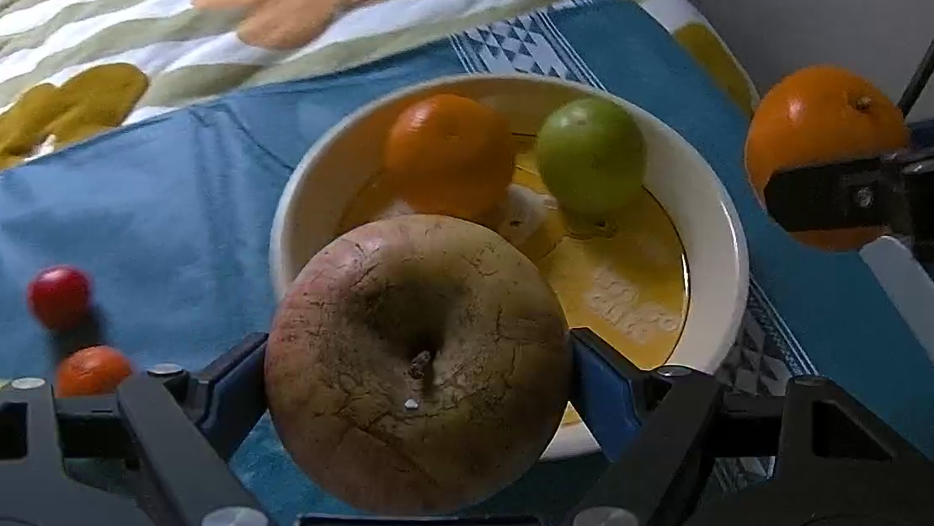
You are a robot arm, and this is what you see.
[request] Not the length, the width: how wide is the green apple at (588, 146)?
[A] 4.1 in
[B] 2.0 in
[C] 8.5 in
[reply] [B] 2.0 in
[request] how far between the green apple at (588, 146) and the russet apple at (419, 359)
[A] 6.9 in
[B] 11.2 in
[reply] [A] 6.9 in
